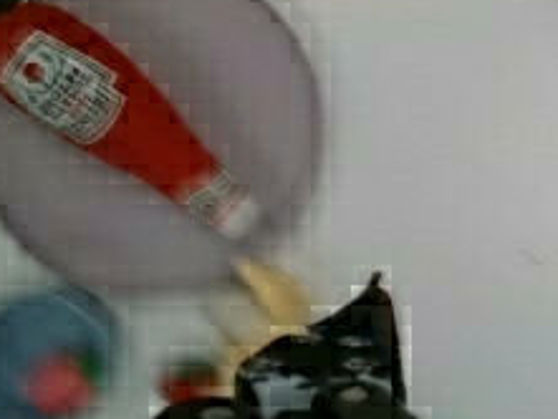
1. Tell me the distance between the camera and the point at (200,155).
0.590 meters
2. Give the depth of the point at (309,392) relative to the camera.
0.115 meters
3. Need depth of the point at (41,137) from the camera.
0.615 meters
4. Report the depth value at the point at (382,402).
0.105 meters
5. Can you measure the point at (162,82) to the point at (382,402)?
0.523 meters
6. Let me know the depth of the point at (157,97).
0.584 meters
